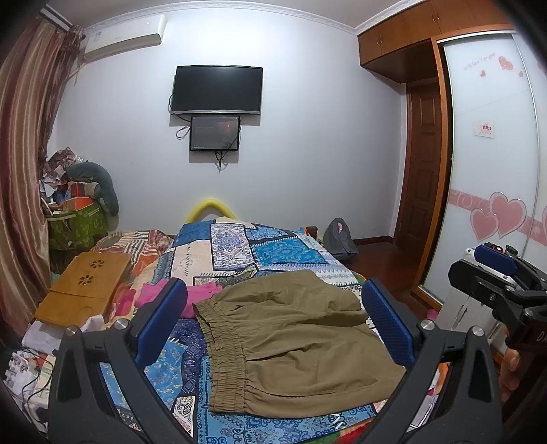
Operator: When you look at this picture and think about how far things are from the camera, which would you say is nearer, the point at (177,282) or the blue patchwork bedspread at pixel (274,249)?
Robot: the point at (177,282)
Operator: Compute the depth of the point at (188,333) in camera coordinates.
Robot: ~16.2 inches
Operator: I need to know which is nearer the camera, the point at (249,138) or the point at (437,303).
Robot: the point at (437,303)
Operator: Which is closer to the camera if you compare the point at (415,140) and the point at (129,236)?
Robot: the point at (129,236)
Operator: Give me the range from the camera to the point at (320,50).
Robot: ~60.3 inches
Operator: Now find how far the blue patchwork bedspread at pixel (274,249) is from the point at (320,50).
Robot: ~77.7 inches
